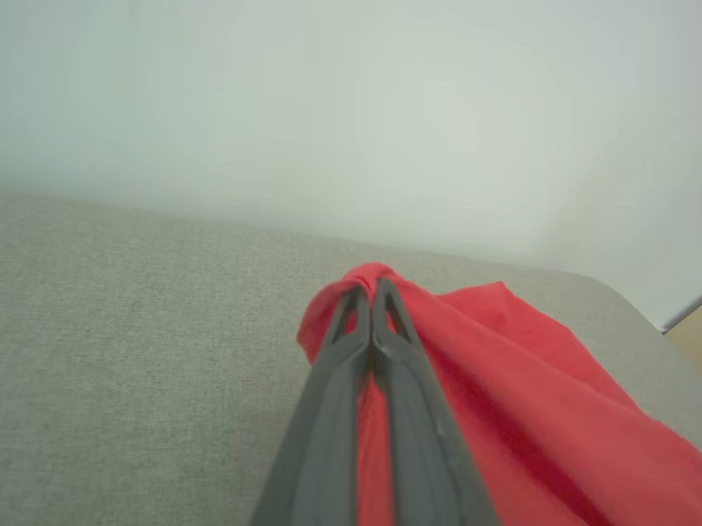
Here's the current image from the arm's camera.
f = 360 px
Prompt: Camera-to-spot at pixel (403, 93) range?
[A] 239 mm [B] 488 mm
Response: [B]

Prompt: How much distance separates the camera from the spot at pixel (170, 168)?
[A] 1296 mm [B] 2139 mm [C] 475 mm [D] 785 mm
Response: [C]

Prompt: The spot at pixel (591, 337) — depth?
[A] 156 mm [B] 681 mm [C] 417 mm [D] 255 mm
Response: [C]

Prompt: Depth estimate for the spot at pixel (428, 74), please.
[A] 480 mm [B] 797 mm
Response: [A]

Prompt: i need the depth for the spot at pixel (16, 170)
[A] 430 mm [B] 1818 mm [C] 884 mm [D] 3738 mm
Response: [A]

